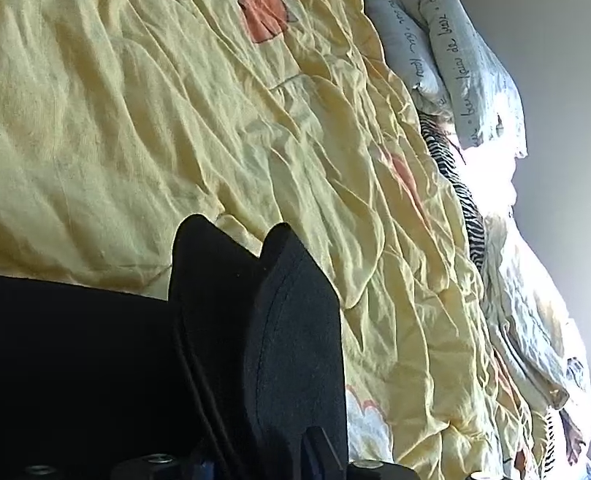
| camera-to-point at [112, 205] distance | 180 mm |
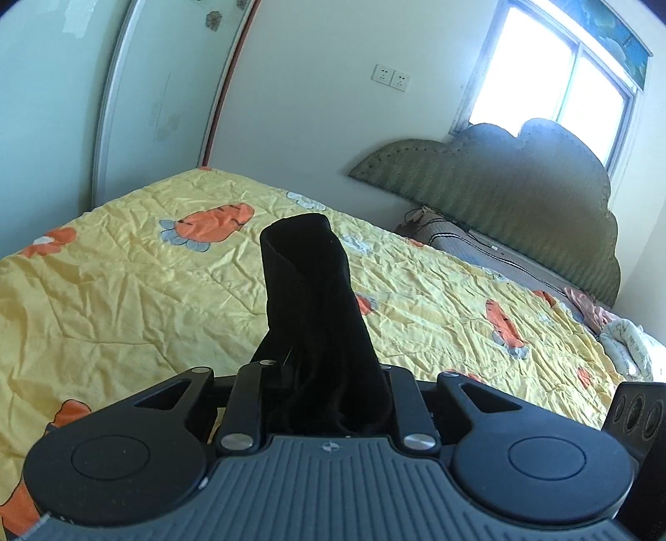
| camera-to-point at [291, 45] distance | 1177 mm |
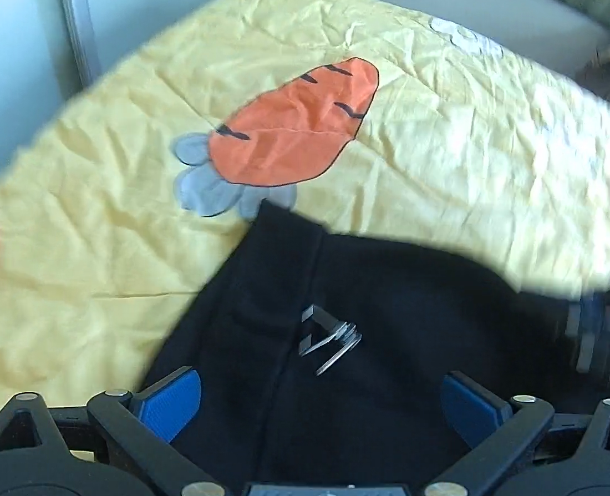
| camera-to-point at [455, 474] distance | 62 mm |
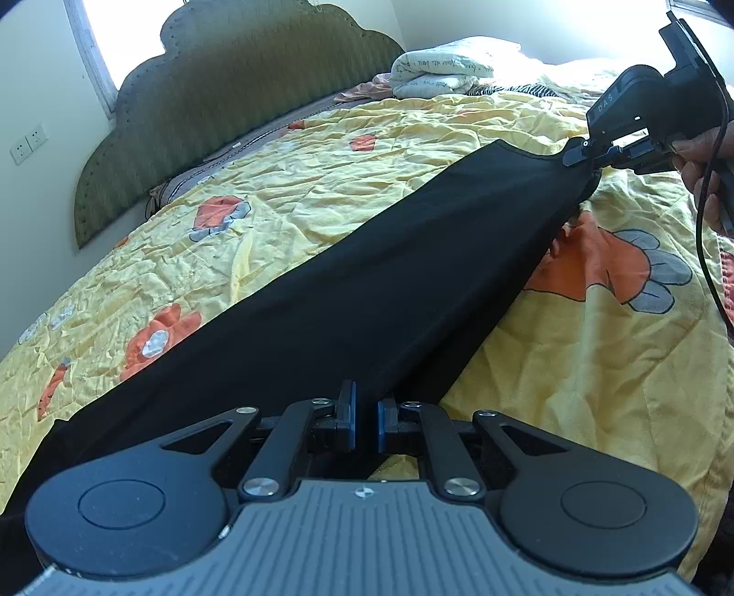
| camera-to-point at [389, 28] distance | 1675 mm |
